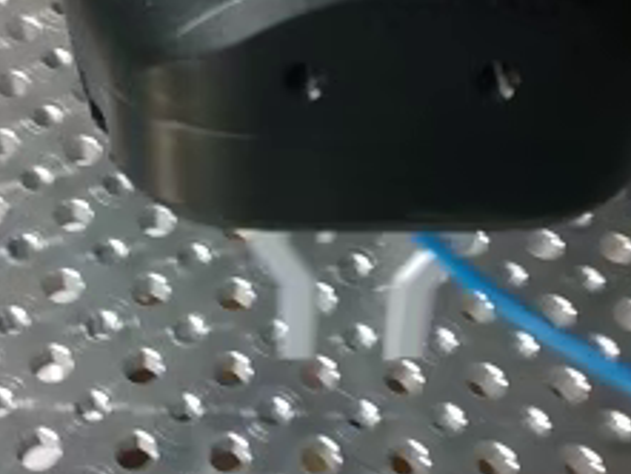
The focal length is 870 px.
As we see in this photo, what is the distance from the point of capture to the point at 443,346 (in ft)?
0.692

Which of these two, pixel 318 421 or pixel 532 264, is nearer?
pixel 318 421

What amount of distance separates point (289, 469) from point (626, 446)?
79mm

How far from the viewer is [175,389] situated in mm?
192

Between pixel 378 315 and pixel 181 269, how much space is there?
0.161ft

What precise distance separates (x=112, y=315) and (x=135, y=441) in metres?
0.031

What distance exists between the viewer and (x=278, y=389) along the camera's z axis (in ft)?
0.643

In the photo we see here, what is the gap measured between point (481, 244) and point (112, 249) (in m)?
0.094

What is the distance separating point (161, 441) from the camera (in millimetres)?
185

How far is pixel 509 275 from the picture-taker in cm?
22.2

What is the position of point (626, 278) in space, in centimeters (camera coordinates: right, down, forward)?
(8.0, 1.1, 22.7)

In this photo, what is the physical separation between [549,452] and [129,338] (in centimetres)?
10.0

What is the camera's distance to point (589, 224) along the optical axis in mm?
234

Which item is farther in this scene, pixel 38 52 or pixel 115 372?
pixel 38 52

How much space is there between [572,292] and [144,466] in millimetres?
115

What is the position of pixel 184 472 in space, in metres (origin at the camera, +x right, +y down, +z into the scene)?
(-0.028, 0.050, 0.182)

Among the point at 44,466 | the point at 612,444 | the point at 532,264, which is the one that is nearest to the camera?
the point at 44,466

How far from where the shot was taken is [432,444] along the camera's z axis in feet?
0.639

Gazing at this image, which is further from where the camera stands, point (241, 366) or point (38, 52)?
point (38, 52)

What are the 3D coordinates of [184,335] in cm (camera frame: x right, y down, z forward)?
(-3.1, 2.3, 20.0)

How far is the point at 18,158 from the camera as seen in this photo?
0.219 metres

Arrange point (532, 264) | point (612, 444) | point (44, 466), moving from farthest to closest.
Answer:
point (532, 264)
point (612, 444)
point (44, 466)

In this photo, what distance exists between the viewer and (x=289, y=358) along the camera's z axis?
20.1 cm
